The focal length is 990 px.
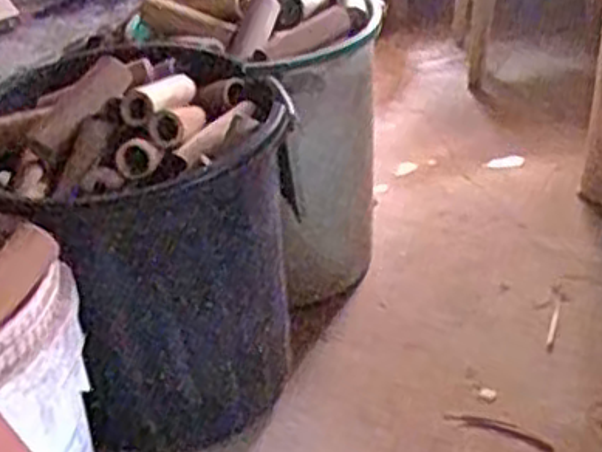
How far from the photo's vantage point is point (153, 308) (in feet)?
4.610

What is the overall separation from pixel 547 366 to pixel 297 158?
546 millimetres

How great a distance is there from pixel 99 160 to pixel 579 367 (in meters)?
0.851

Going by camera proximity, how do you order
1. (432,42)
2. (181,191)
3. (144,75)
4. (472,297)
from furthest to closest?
(432,42)
(472,297)
(144,75)
(181,191)

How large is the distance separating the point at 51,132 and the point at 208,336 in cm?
37.5

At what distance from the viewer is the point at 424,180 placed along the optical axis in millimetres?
2186

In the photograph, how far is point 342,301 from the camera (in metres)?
1.810

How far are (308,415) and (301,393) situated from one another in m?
0.045

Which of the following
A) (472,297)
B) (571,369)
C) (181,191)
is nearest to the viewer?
(181,191)

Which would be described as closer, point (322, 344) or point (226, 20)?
point (226, 20)

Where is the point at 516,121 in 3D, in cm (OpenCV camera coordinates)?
(50.5, -24.5, 229.4)

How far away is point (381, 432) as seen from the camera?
1.587m

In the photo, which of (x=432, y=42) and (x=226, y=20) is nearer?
(x=226, y=20)

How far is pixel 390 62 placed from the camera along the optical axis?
2.437 meters

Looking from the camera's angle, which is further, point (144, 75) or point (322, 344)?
point (322, 344)

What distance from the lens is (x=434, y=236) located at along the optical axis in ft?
6.636

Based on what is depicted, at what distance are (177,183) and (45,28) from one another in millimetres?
567

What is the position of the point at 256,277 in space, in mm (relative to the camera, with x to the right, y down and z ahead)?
(-66, 76, 1462)

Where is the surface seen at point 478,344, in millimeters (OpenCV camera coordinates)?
(311, 207, 1722)

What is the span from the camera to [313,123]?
1.667 metres

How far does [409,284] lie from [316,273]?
0.198 metres

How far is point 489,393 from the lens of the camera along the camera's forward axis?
5.297 ft

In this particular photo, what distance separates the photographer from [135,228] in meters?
1.320
